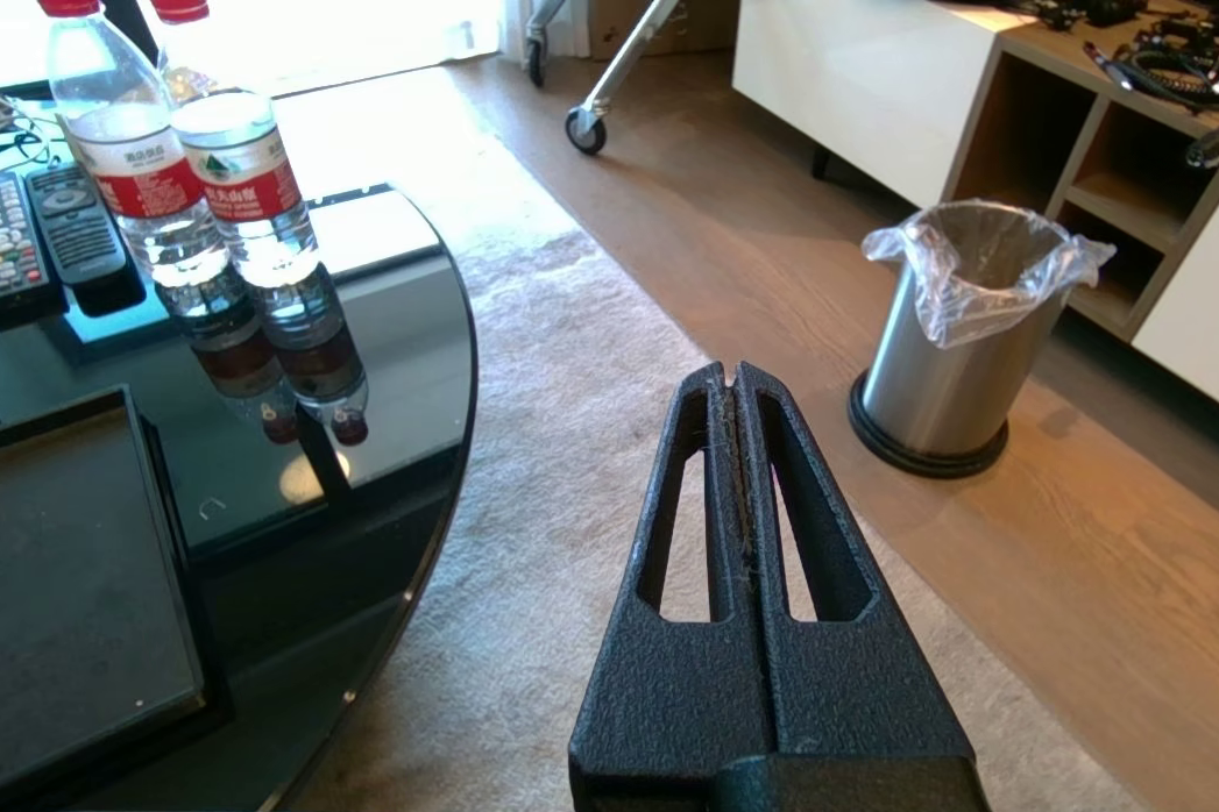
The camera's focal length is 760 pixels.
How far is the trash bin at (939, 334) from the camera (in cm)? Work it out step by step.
Actual span ≈ 36.5 cm
Edges: (873, 452), (1011, 207)
Span in pixels = √((1011 - 873)² + (452 - 207)²) = 281 px
Distance = focal length · actual span / span in pixels = 760 · 36.5 / 281 = 98.7 cm
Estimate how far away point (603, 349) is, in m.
1.21
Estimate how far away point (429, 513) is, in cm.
44.8
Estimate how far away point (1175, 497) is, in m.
1.04
